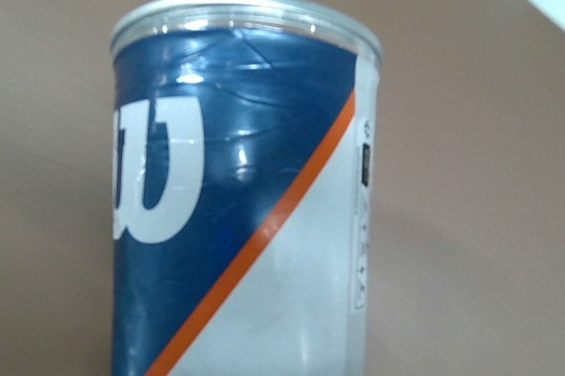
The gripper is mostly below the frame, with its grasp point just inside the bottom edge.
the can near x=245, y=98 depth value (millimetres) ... 86
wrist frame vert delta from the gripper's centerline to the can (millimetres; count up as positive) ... +93
